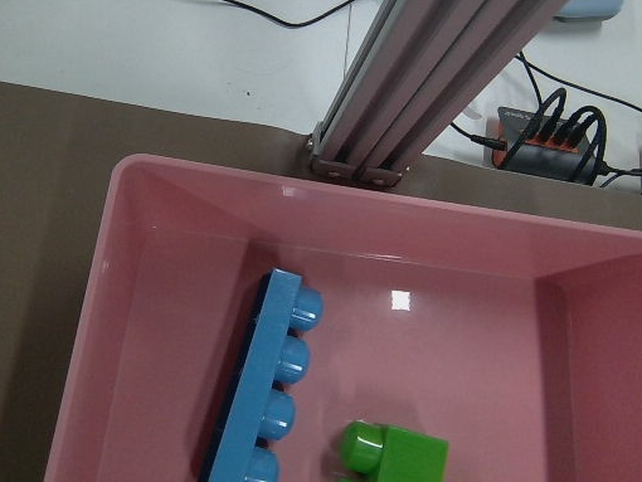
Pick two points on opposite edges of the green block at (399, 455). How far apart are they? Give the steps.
True size ≈ 6.0 cm
Opposite edges: (342, 448), (444, 461)
Size in pixels = √((444 - 342)² + (461 - 448)²) = 103 px
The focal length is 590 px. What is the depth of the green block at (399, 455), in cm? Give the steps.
Depth = focal length × true size / size in pixels = 590 × 6.0 / 103 = 34.4 cm
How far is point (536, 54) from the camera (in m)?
0.649
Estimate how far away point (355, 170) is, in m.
0.412
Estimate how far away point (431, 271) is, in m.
0.416
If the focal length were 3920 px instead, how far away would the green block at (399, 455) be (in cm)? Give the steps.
Depth = focal length × true size / size in pixels = 3920 × 6.0 / 103 = 228.3 cm
